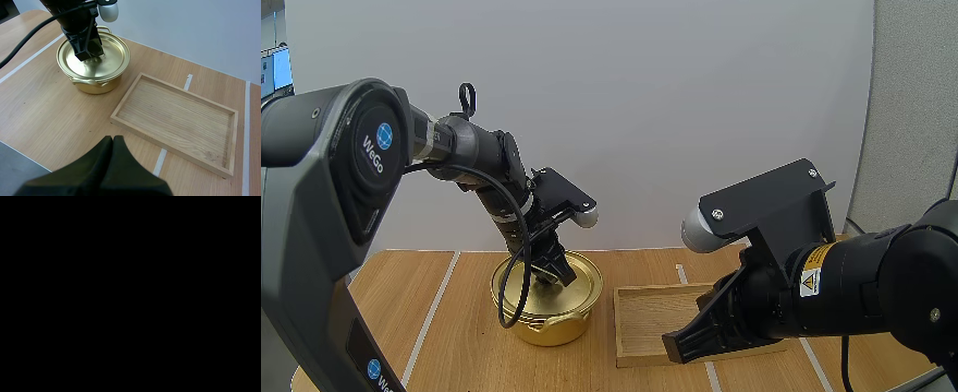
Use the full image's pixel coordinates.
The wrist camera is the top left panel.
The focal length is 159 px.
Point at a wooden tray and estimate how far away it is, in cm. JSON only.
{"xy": [175, 110], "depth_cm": 38.0}
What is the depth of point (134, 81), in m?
0.408
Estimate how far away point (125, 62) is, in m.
0.373
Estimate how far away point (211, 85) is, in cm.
45.0
